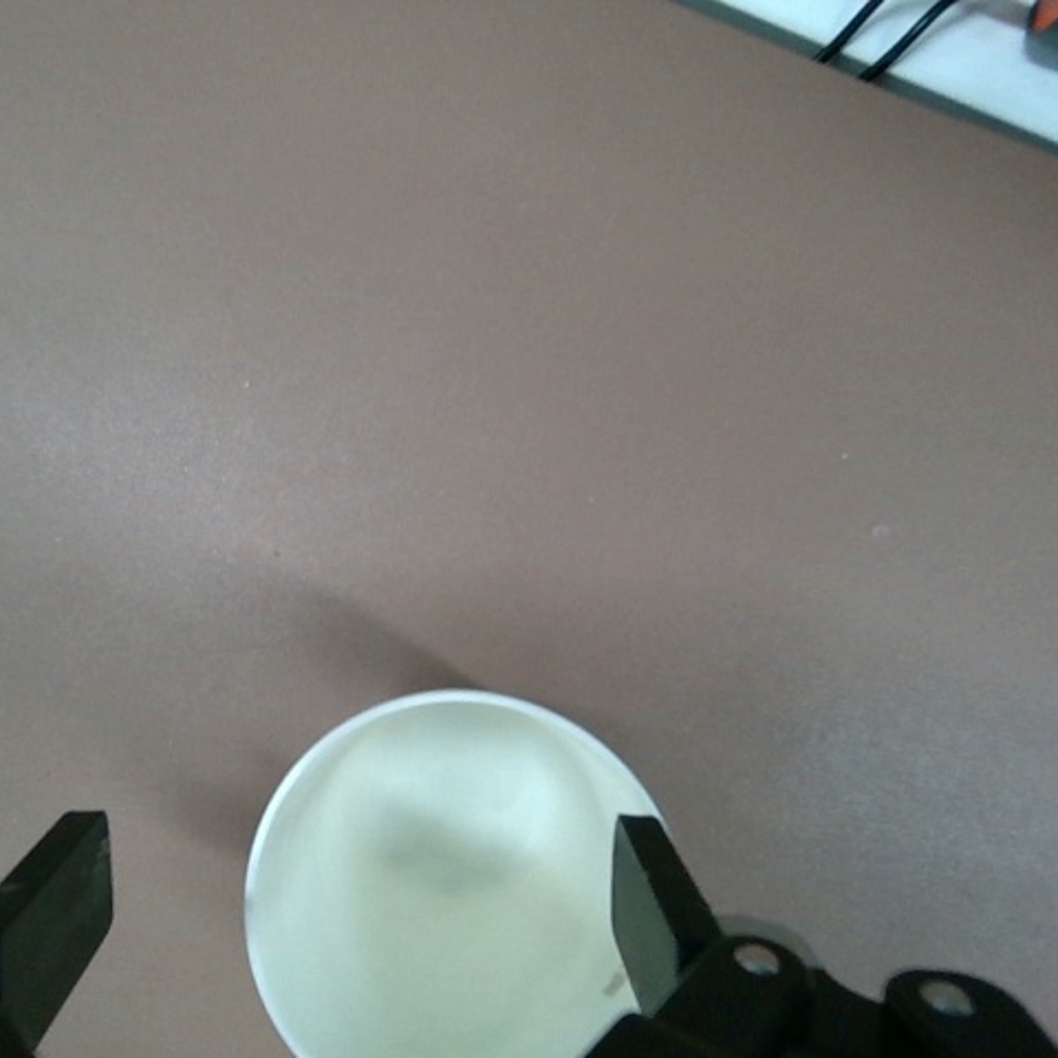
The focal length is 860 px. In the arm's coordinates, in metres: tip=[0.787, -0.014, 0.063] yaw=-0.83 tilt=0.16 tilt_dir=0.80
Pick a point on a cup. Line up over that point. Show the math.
Cup: at (430, 871)
Spot straight below the gripper: (379, 790)
Gap right in the image ~ 0.013 m
Gap up in the image ~ -0.021 m
Image right, in the arm's axes = (cos(yaw), sin(yaw)) = (cos(-0.83), sin(-0.83)) = (0.675, -0.738)
Image up, in the arm's axes = (-sin(yaw), cos(yaw)) = (0.738, 0.675)
Move = gap right * image right + gap up * image up = 0.013 * (0.675, -0.738) + (-0.021) * (0.738, 0.675) = (-0.007, -0.024) m
Goal = tip + move = (0.787, -0.014) + (-0.007, -0.024) = (0.780, -0.038) m
Length of the move = sqrt((-0.007)**2 + (-0.024)**2) = 0.025 m
Lined up to begin with (within 0.02 m)? 0.025 >= 0.02, so no
